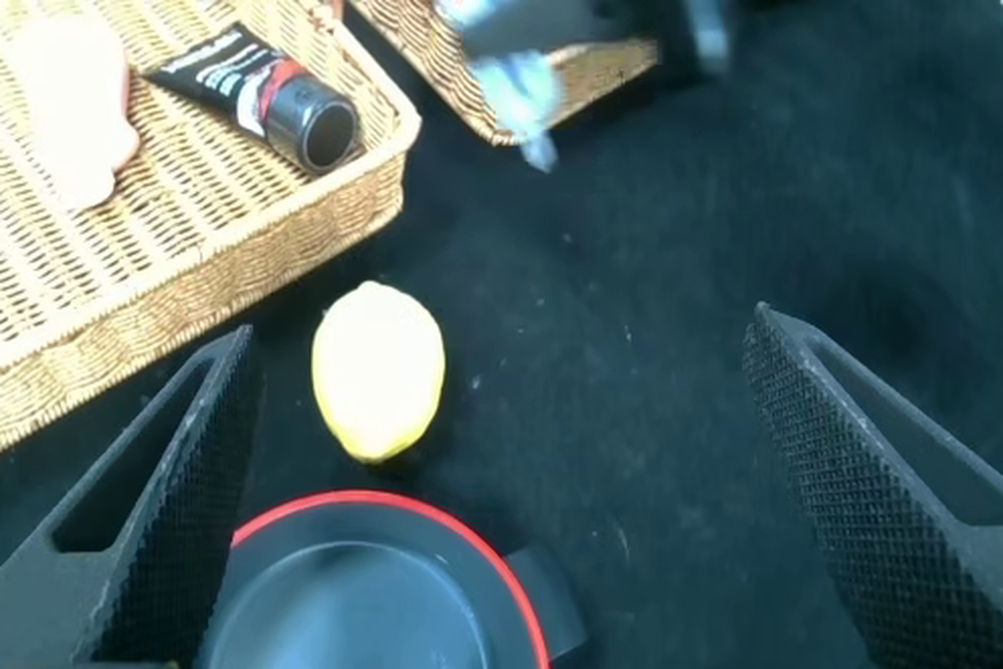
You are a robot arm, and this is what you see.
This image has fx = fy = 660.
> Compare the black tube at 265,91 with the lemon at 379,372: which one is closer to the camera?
The lemon.
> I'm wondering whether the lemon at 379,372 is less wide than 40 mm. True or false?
False.
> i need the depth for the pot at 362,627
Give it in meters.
Around 0.299 m.
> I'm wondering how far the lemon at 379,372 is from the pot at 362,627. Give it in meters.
Around 0.117 m.
